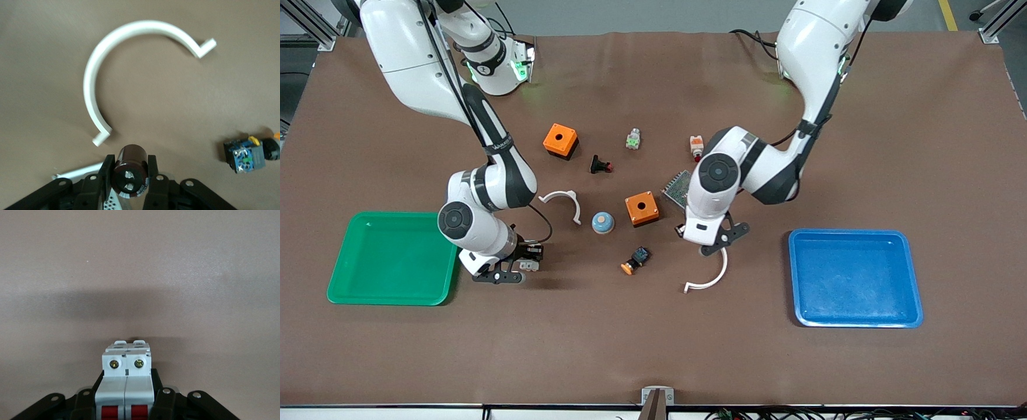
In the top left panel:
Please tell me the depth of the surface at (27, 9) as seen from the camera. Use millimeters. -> 214 mm
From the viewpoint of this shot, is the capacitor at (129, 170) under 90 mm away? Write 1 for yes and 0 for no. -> 0
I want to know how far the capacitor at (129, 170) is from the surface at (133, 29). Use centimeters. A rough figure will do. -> 15 cm
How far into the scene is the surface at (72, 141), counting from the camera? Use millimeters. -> 244 mm
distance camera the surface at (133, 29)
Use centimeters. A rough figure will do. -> 20 cm
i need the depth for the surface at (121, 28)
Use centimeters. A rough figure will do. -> 22 cm
